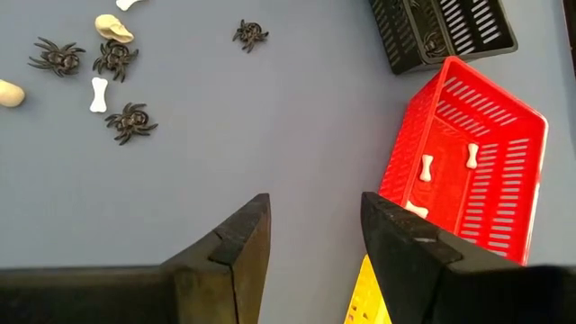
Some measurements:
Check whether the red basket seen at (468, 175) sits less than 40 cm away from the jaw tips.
Yes.
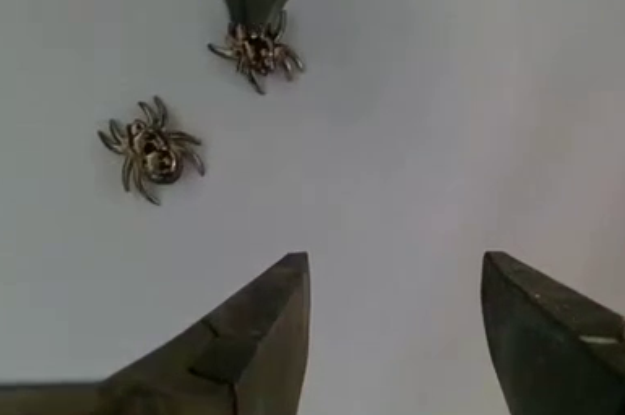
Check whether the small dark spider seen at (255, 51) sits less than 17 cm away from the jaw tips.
Yes.
